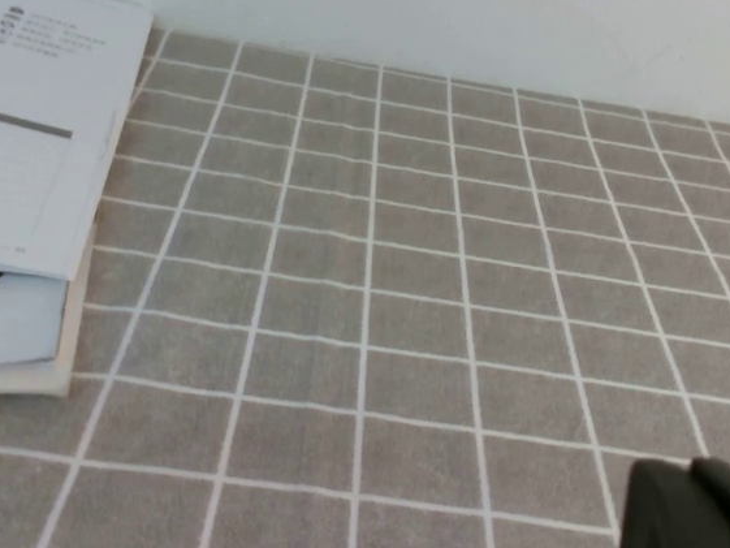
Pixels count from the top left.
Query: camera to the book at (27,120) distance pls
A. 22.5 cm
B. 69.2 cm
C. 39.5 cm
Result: C
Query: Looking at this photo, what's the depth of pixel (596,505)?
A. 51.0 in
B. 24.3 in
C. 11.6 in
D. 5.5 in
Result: C
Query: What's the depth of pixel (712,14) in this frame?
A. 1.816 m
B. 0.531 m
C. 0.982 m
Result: B
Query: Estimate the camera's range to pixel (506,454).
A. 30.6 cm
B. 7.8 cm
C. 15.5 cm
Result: A
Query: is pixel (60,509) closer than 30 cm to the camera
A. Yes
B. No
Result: A
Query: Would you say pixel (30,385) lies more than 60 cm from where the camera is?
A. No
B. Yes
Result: A
